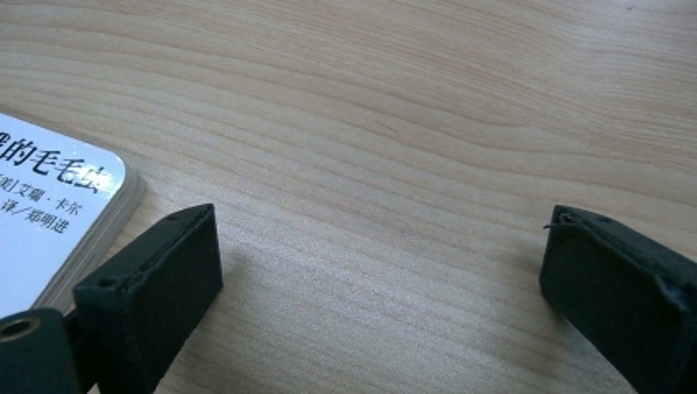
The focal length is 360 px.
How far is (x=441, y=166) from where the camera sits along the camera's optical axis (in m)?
0.115

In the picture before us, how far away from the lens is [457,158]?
11.6 centimetres

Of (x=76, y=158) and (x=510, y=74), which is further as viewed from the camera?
(x=510, y=74)

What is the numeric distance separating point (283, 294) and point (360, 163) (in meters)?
0.047

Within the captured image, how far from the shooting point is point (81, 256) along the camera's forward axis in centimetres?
9.4

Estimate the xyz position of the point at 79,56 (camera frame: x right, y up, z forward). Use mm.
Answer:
(-105, 55, 139)

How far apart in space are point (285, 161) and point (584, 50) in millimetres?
124

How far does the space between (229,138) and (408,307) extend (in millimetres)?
79

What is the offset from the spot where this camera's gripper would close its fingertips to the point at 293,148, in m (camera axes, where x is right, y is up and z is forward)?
(-0.027, 0.022, 0.006)

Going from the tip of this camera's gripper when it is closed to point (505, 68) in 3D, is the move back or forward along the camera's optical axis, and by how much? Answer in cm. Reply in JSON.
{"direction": "forward", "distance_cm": 2.2}

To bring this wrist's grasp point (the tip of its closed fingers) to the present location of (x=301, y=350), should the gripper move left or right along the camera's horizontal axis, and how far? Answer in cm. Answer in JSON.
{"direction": "left", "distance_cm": 2.1}

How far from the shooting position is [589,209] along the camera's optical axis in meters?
0.107

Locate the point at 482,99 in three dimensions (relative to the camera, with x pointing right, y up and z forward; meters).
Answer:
(0.048, 0.035, 0.128)

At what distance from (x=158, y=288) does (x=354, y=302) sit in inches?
1.97

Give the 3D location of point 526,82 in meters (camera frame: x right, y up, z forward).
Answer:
(0.066, 0.042, 0.131)

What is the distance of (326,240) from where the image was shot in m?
0.104

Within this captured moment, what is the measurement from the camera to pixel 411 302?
9.5 cm

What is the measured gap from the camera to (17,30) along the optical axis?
0.146 meters

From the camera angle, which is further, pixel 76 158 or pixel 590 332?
pixel 76 158

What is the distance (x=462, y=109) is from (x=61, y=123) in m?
0.140

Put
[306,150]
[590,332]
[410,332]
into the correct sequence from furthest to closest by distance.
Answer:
[306,150] > [410,332] > [590,332]

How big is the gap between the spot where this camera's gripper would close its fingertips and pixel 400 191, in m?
0.011

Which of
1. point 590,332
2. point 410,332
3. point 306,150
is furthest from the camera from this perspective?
point 306,150

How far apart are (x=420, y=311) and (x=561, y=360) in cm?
3.7

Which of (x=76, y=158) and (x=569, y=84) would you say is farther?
(x=569, y=84)

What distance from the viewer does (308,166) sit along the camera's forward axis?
11.5 centimetres

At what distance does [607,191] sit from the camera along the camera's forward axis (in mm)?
110
